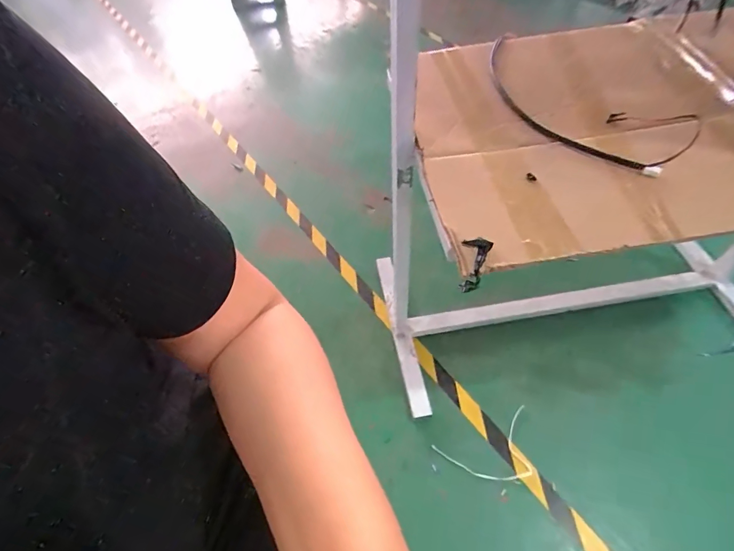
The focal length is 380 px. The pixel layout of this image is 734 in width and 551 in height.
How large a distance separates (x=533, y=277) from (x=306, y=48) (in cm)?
164.4

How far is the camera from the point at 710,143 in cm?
53.0

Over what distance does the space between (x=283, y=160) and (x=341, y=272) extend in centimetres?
81.6

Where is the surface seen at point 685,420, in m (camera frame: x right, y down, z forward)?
(0.714, 0.325, 0.862)

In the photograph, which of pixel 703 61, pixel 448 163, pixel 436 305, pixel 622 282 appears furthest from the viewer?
pixel 436 305

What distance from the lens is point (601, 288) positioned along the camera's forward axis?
1041 mm

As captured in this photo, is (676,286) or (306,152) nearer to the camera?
(676,286)

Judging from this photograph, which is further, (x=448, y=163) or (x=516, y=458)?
(x=516, y=458)

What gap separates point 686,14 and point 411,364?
858mm

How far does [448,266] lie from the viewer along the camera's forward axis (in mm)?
1114

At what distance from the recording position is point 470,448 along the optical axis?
2.940ft

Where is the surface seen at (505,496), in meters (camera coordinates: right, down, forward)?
(0.303, 0.481, 0.837)

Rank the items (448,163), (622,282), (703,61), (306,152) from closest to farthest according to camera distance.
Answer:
(448,163) < (703,61) < (622,282) < (306,152)

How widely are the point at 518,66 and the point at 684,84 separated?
28.1cm

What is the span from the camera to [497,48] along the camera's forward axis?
0.731m

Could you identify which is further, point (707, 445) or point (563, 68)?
point (707, 445)

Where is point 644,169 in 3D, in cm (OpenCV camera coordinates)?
(35.5, -13.6, 49.1)

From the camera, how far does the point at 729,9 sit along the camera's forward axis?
63.6cm

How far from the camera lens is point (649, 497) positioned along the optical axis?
868 millimetres

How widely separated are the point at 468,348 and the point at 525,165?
0.587 m

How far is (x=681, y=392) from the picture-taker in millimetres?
865

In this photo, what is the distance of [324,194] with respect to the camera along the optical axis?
5.255ft

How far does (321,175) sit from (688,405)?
53.96 inches
